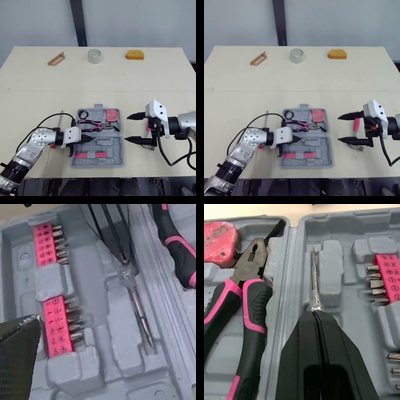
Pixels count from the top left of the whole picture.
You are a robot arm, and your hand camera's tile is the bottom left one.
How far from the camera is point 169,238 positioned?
26.2 centimetres

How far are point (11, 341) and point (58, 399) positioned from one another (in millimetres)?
158

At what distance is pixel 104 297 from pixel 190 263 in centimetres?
6.5

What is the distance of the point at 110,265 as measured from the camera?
0.270 meters

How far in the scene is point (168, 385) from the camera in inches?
8.54

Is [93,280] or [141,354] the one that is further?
[93,280]

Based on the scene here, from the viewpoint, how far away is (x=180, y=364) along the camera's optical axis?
0.703 feet

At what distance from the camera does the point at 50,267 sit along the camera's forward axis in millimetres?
273

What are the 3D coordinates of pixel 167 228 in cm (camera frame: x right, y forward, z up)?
(5.3, 26.7, 5.6)

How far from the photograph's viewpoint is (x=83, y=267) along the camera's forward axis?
276 mm

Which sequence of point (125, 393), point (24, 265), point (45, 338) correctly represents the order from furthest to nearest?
point (24, 265) > point (45, 338) > point (125, 393)

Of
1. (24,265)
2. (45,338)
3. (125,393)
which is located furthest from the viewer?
(24,265)

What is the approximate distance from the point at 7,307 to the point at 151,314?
106mm

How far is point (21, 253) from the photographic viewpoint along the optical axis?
29.6cm

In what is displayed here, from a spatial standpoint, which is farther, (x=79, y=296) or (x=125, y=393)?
(x=79, y=296)

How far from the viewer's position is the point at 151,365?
223mm

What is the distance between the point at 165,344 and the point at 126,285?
0.056 metres

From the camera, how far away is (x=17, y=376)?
0.277 feet

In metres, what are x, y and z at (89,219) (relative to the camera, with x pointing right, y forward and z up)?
(-0.006, 0.258, 0.060)

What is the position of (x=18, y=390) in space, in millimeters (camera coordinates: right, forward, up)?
(-18, 84, -21)

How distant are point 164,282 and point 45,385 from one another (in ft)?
0.347

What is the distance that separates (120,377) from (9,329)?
15.2 centimetres

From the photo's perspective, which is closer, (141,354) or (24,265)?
(141,354)
